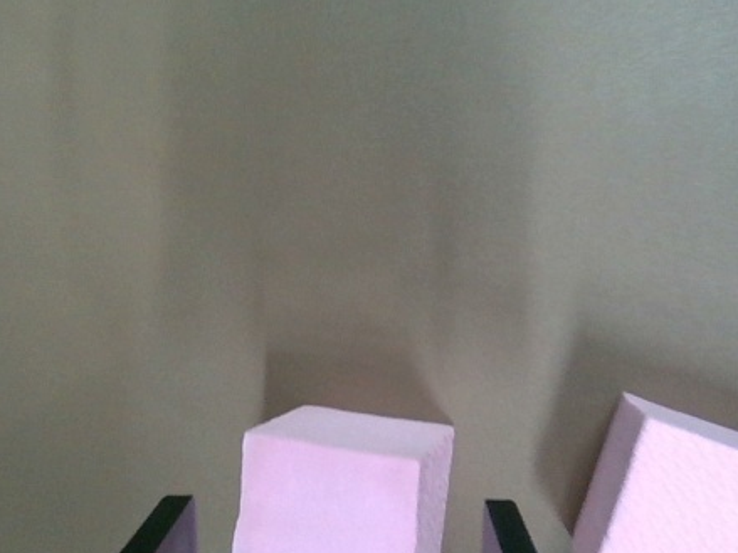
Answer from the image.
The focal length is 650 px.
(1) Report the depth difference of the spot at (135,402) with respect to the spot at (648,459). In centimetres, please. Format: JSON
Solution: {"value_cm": 10.6}
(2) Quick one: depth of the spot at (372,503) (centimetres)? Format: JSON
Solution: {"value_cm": 19.0}
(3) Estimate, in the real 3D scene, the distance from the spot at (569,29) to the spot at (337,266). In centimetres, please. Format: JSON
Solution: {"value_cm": 12.8}
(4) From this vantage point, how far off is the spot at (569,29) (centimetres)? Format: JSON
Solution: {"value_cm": 24.8}
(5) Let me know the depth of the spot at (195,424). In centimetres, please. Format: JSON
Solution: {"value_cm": 27.9}
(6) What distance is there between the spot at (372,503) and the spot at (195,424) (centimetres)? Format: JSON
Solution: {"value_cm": 11.7}
